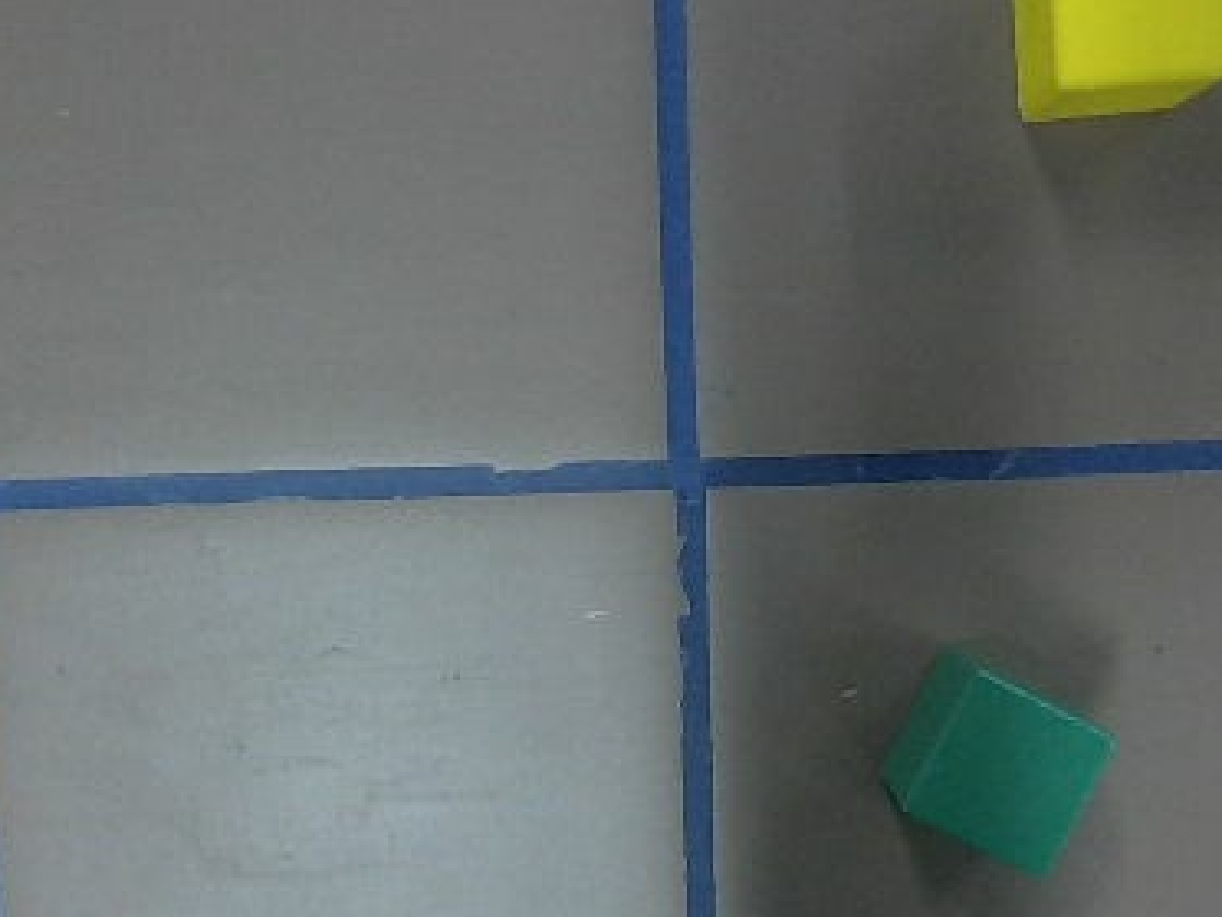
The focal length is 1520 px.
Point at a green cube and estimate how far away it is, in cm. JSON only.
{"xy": [1000, 767], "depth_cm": 45.3}
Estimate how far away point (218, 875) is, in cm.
50.9
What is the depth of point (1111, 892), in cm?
51.1
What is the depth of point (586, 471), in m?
0.493
